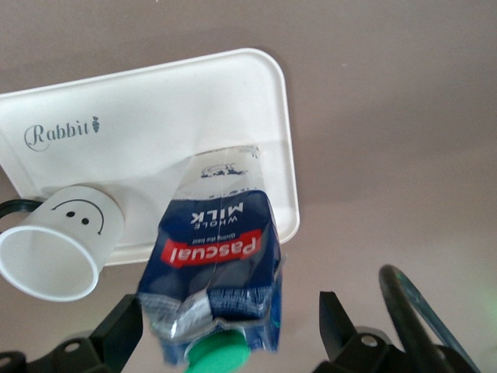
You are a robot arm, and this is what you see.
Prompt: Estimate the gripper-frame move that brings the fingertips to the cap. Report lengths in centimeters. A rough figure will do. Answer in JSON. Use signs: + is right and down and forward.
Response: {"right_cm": 0, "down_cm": 0, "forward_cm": -4}

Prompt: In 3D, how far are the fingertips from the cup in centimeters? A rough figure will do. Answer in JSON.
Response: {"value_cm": 23}

